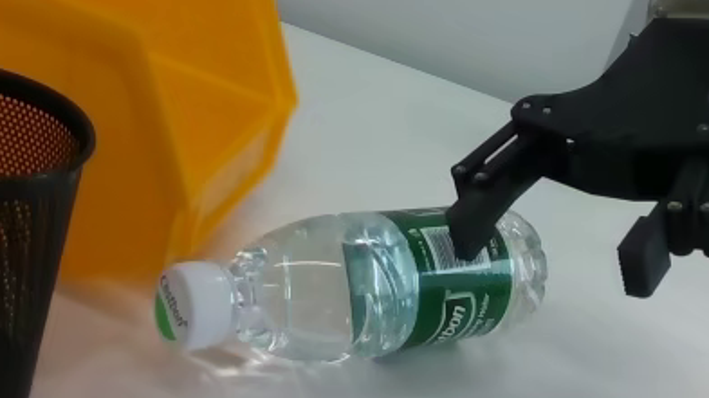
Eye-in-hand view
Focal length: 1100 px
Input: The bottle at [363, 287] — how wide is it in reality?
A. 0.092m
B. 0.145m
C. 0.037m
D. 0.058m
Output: D
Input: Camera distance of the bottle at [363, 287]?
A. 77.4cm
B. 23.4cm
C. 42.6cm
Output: C
